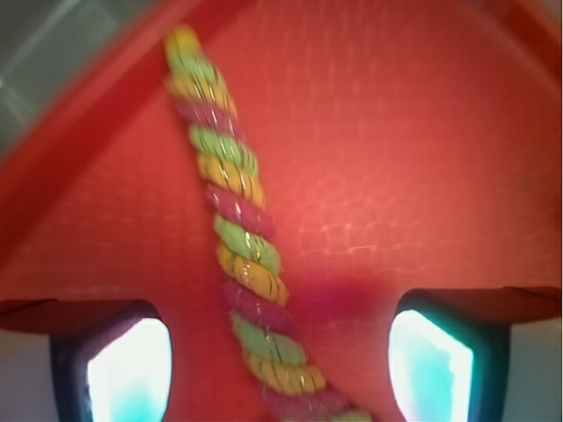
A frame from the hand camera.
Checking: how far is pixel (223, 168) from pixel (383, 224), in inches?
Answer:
2.4 in.
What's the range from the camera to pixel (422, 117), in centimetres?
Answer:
11.0 cm.
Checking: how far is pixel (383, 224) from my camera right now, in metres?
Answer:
0.106 m.
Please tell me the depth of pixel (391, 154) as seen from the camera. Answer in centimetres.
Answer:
10.9 cm.
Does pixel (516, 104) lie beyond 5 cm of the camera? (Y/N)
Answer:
Y.
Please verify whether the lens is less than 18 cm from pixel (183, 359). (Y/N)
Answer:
Y.
